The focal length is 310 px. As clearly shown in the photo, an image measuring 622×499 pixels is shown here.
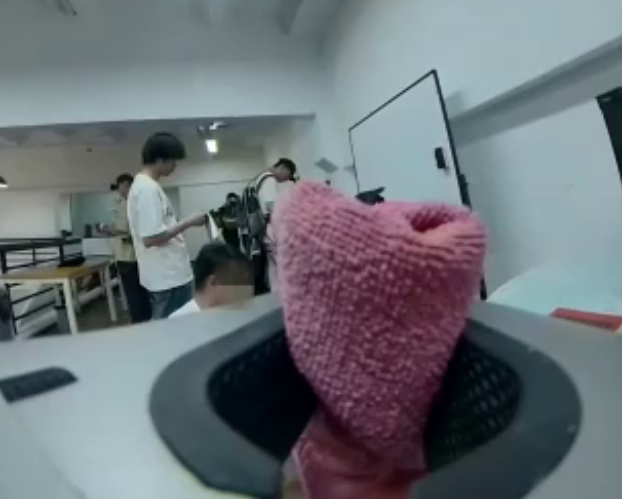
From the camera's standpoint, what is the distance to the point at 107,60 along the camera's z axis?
2.610 m

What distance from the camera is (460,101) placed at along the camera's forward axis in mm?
1390

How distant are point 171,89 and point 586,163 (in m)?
3.504

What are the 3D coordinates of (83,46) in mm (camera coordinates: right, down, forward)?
(-2547, -1873, 2498)

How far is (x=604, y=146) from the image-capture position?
33.96 inches

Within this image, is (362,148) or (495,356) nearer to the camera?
(495,356)

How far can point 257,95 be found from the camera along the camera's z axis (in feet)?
10.055

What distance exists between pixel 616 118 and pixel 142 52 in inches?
148.78

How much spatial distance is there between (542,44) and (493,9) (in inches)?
13.69

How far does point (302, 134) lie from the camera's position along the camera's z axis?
147.32 inches

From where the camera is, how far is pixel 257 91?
10.033 ft

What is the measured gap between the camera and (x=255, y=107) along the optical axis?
3091mm

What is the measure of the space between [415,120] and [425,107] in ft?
0.393

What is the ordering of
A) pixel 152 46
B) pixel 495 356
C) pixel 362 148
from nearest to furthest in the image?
pixel 495 356
pixel 362 148
pixel 152 46

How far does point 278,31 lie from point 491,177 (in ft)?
9.634

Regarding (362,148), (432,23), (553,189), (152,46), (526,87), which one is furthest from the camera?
(152,46)

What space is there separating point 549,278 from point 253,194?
8.060 ft

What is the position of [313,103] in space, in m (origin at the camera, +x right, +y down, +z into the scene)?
(-0.013, -1.611, 3.220)

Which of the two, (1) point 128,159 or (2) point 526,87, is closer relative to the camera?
(2) point 526,87

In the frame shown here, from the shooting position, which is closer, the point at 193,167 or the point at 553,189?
the point at 553,189

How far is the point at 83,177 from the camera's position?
502.6 cm

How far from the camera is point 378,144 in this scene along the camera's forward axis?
2.050m

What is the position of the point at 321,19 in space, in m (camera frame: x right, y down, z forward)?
(0.034, -2.418, 2.693)
